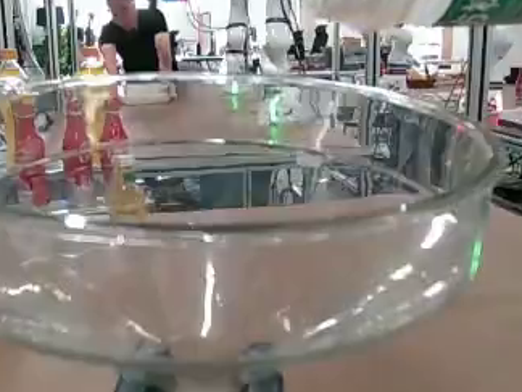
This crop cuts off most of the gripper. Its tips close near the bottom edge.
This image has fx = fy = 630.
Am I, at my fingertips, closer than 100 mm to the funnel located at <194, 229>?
Yep.
